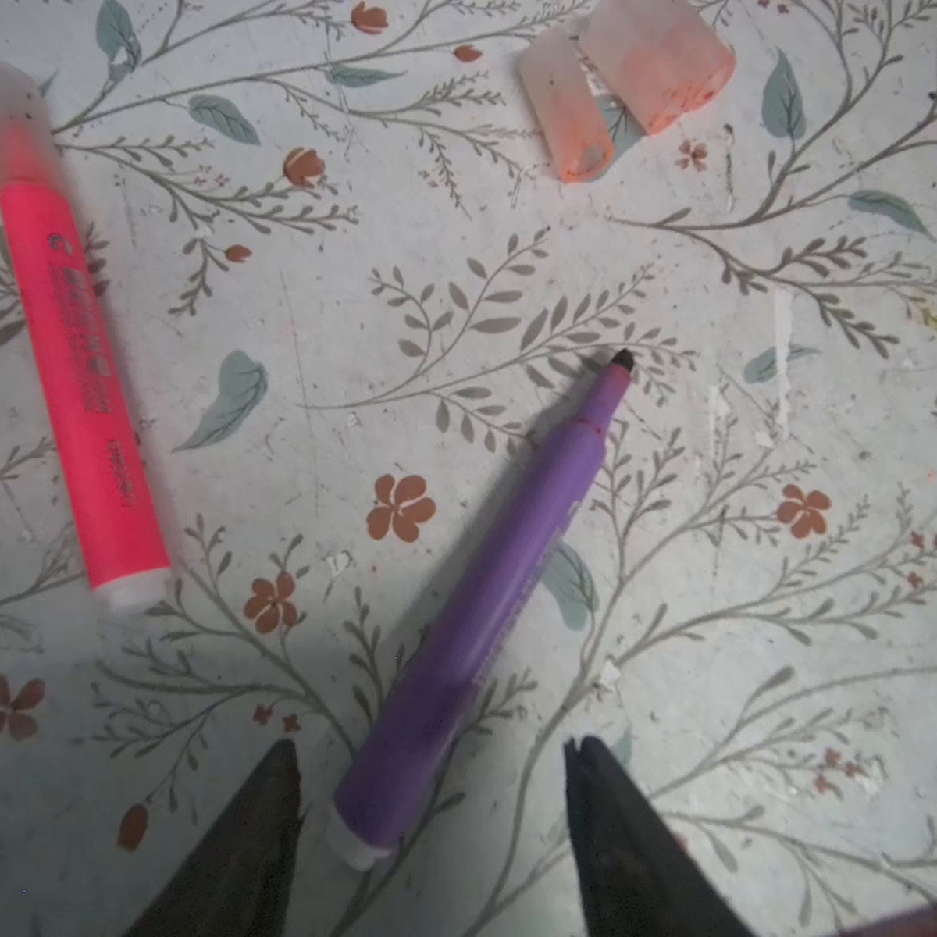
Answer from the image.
### If this photo were flipped upside down, would the pink pen at x=123, y=548 appear below the purple pen at x=383, y=789?
1) yes 2) no
1

### Would turning the camera right swing it away from or toward the pink pen at x=123, y=548?
1) away from 2) toward
1

### A hand sweeping in sideways from the right side of the frame would come level with which one first, the purple pen at x=383, y=789 or the pink pen at x=123, y=548?
1) the pink pen 2) the purple pen
2

### If a scanner read the photo column by column starting from the right, which would it reach first: the purple pen at x=383, y=789 or the translucent pen cap at x=4, y=89?
1) the translucent pen cap 2) the purple pen
2

